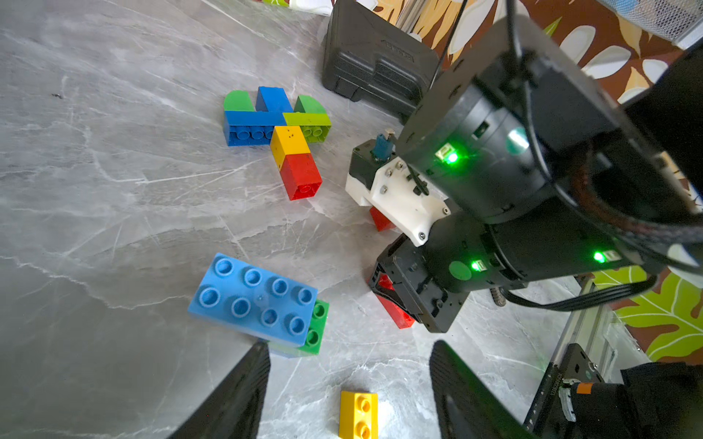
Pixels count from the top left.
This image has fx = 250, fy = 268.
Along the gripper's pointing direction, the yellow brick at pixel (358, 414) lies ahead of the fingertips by 0.05 m.
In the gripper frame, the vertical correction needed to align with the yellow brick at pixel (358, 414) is 0.13 m down.
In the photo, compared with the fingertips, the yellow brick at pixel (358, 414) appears lower.
